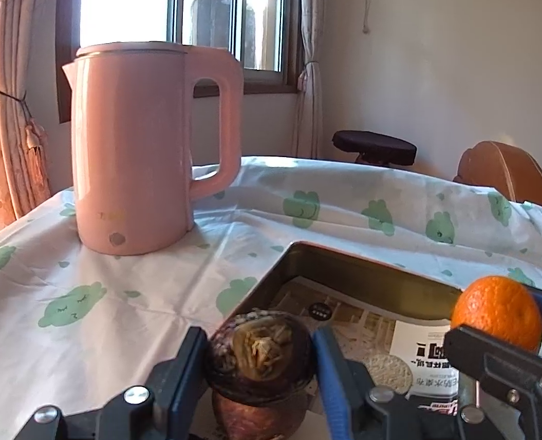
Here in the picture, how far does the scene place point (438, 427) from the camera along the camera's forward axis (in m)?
0.060

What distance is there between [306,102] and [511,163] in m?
1.486

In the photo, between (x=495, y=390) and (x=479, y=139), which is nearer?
(x=495, y=390)

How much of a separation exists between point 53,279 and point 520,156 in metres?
1.703

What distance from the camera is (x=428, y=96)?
2.080m

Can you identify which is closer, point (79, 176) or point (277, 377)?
point (277, 377)

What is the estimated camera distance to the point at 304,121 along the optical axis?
226.7 cm

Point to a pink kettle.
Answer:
(144,146)

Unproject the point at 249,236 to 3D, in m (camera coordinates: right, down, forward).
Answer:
(-0.023, 0.018, 0.339)

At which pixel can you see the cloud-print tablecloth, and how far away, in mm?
[10,317], 190 mm

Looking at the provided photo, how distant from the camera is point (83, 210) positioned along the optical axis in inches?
11.18

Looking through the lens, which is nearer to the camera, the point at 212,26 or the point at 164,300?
the point at 164,300

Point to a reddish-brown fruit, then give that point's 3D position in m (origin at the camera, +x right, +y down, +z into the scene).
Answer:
[257, 418], at (-0.005, 0.087, 0.118)

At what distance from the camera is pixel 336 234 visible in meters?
0.349

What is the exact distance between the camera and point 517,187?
1.035m

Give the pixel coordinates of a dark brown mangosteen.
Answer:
(260, 356)

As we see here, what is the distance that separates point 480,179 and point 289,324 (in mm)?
1801

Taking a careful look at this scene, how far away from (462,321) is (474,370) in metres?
0.021

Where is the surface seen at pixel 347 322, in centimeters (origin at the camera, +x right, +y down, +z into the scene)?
(6.0, 7.8, 22.7)

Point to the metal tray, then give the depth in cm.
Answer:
(350, 264), 23.7 cm

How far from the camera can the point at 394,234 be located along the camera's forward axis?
0.348 m

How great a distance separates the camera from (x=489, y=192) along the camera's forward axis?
39.5 centimetres
